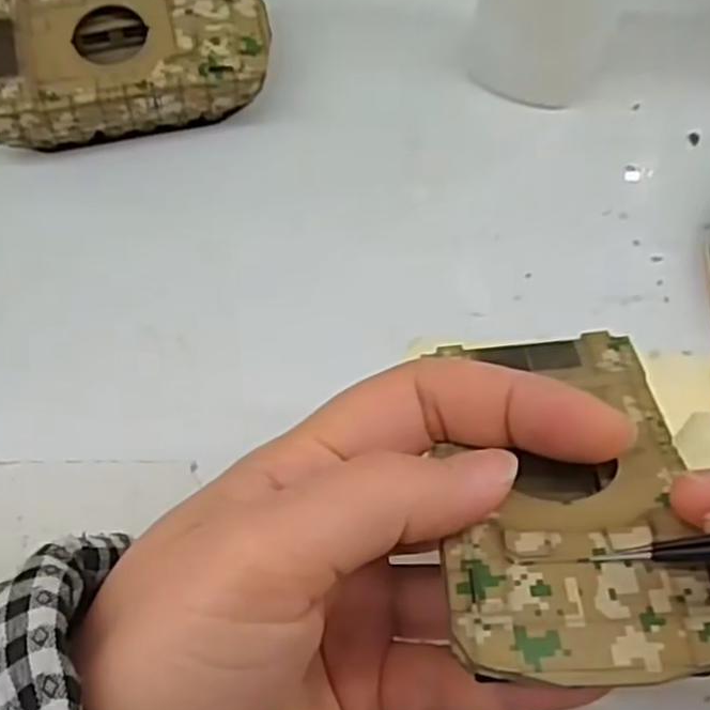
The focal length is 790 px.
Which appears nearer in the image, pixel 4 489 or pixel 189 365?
pixel 4 489

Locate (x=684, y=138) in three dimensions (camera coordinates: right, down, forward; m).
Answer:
(0.111, -0.068, 0.314)

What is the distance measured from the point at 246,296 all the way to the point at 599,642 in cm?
17.8

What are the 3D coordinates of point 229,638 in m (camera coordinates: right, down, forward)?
(-0.022, 0.049, 0.127)

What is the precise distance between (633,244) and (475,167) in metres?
0.060

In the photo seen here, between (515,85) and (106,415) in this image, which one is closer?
(106,415)

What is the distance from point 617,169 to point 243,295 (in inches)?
5.38

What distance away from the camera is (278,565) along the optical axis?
0.130m

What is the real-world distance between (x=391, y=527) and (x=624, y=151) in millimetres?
212

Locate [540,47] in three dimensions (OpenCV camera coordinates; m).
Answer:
(0.058, -0.094, 0.298)

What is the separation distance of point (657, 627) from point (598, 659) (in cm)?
1.2

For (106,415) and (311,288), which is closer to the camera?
(106,415)

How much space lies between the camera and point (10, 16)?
0.940 ft

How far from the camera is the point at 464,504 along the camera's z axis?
0.491 feet

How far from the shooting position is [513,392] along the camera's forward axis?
0.168 m

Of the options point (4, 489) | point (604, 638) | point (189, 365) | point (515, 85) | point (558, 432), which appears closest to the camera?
point (604, 638)

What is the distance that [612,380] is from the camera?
19.4cm

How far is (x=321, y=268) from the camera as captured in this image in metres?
0.288

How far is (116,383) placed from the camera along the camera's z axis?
10.24 inches

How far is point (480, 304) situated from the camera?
28.0 centimetres

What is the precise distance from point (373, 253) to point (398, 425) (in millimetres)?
128

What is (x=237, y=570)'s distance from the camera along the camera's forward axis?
0.424 feet

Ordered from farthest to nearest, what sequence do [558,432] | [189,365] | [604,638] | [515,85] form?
1. [515,85]
2. [189,365]
3. [558,432]
4. [604,638]
